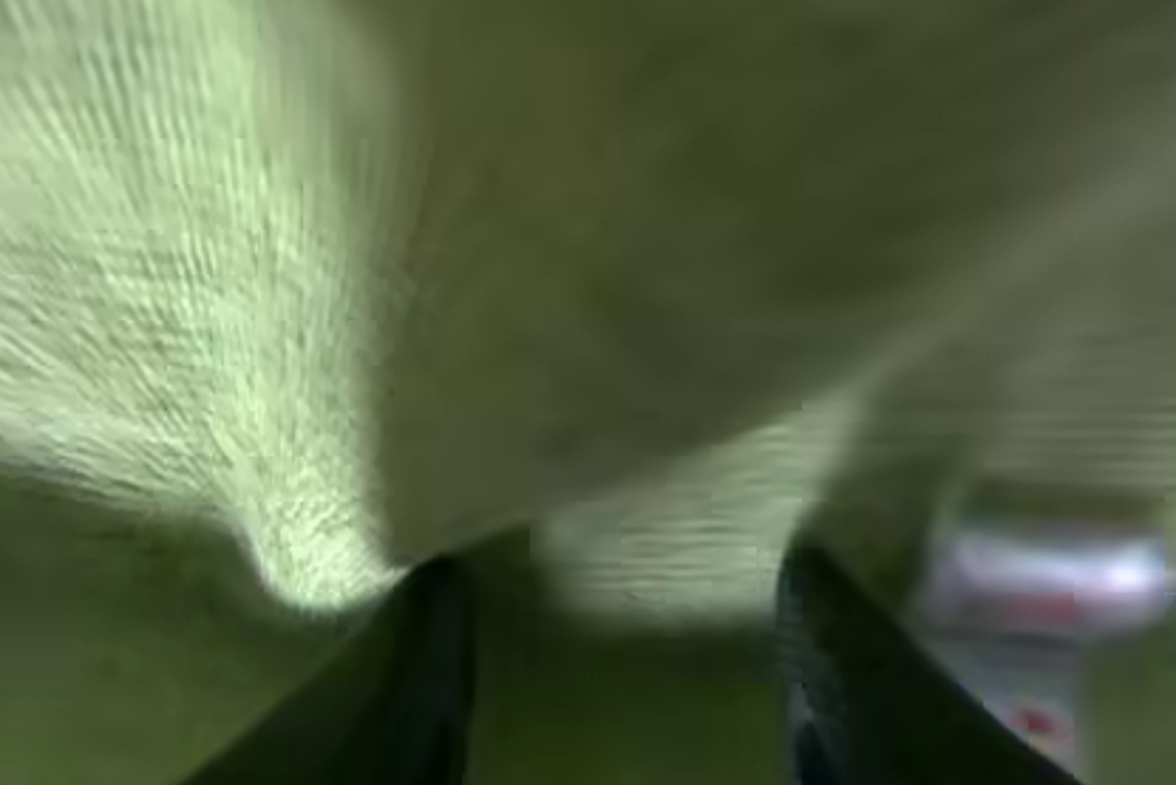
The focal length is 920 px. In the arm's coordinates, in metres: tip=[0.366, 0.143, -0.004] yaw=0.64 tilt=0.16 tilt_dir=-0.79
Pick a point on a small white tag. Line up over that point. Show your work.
Small white tag: pixel (1047, 585)
Going straight down, the gripper lands at: (609, 559)
Offset right in the picture ≈ 0.049 m
Offset up in the picture ≈ -0.004 m
Picture right, in the arm's axes = (cos(yaw), sin(yaw)) = (cos(0.64), sin(0.64)) = (0.802, 0.597)
Picture up, in the arm's axes = (-sin(yaw), cos(yaw)) = (-0.597, 0.802)
Move = offset right · picture right + offset up · picture up = 0.049 · (0.802, 0.597) + (-0.004) · (-0.597, 0.802) = (0.042, 0.026) m
Goal = tip + move = (0.366, 0.143) + (0.042, 0.026) = (0.408, 0.169) m
Distance to move = √(0.042² + 0.026²) = 0.049 m
Already lined up (within 0.02 m)? 0.049 ≥ 0.02, so no
